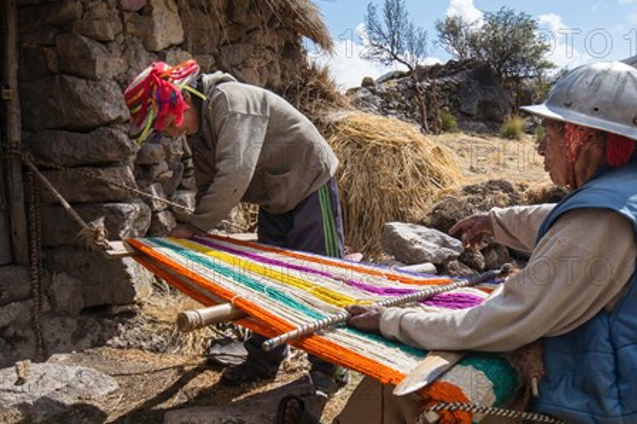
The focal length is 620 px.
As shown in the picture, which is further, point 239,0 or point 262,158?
point 239,0

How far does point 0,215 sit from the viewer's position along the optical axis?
3296 mm

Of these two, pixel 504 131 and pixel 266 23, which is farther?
pixel 504 131

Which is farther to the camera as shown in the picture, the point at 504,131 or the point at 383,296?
the point at 504,131

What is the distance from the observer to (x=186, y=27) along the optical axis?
13.4 ft

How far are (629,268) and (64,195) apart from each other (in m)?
2.84

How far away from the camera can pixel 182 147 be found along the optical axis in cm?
404

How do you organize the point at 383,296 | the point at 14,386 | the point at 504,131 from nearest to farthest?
the point at 383,296 < the point at 14,386 < the point at 504,131

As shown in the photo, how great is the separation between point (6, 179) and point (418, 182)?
11.0 ft

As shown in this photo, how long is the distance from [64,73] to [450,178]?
3.54 meters

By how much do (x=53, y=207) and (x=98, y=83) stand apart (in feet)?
2.32

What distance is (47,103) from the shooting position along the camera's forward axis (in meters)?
3.20

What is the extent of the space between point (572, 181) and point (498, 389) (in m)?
0.55

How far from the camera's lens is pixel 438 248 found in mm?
3907

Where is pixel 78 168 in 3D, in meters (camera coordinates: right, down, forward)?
(-1.26, -0.23, 3.27)

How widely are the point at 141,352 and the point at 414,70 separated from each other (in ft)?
38.9

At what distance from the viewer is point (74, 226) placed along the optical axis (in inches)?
131

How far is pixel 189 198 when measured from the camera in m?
4.06

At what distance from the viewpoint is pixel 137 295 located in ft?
11.7

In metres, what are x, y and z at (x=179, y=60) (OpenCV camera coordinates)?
(-0.88, -0.96, 3.94)

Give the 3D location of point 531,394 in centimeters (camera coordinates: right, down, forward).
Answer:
(49, 42, 143)

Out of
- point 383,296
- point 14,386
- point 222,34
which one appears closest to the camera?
point 383,296

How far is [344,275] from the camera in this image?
2.21 meters
